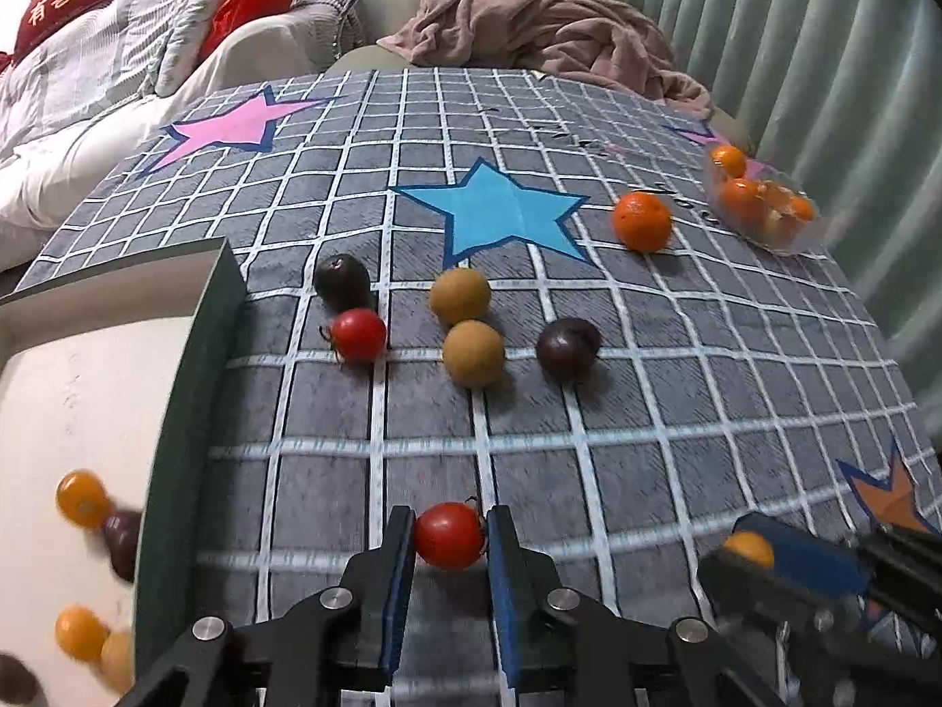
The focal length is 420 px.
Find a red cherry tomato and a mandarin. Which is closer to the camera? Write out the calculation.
Red cherry tomato: pixel (448, 536), depth ≈ 11.1 cm
Mandarin: pixel (641, 220), depth ≈ 20.9 cm
Compare the depths: 11.1 < 20.9
Closer to the camera: red cherry tomato
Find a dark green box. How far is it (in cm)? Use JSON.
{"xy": [188, 381], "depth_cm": 13.4}
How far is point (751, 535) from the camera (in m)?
0.115
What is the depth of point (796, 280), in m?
0.248
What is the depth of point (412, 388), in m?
0.169
